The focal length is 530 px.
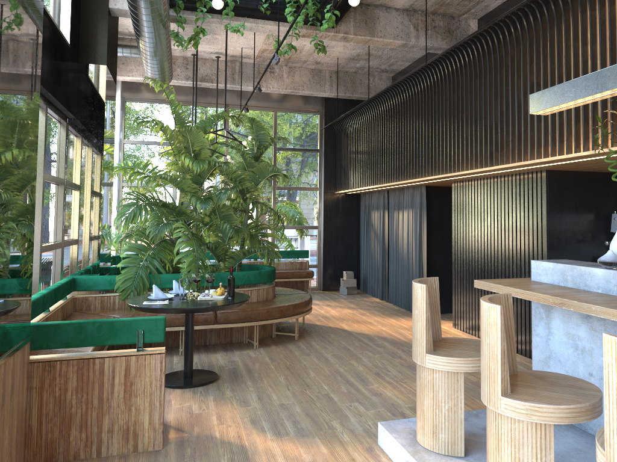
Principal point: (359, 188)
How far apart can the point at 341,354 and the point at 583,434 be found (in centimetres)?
301

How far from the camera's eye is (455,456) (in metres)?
3.06

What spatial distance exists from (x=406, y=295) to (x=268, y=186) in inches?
154

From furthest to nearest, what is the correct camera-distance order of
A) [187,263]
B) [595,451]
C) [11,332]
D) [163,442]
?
[187,263]
[163,442]
[595,451]
[11,332]

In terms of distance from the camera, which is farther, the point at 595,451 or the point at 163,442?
the point at 163,442

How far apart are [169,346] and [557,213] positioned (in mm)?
4593

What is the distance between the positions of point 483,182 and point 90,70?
4878mm

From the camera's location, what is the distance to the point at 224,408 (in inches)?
166

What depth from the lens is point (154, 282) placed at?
617cm

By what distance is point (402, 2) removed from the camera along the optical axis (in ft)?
23.9

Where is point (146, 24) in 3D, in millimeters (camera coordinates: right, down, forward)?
(-2217, -1704, 5551)

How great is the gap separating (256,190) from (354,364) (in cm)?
281

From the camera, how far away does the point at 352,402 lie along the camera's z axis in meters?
4.38

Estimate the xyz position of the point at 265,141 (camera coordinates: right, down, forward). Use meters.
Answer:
(-1.31, -0.66, 7.44)

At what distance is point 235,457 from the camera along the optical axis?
3.36 m

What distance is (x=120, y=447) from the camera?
11.1 ft

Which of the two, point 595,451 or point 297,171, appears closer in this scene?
point 595,451

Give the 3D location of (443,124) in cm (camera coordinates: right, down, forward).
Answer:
(107, -81, 678)

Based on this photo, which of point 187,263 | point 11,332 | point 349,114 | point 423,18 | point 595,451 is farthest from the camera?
point 349,114

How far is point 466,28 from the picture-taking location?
781 cm

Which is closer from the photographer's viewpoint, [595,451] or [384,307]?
[595,451]

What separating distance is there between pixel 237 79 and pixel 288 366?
624cm

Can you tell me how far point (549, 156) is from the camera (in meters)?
4.84
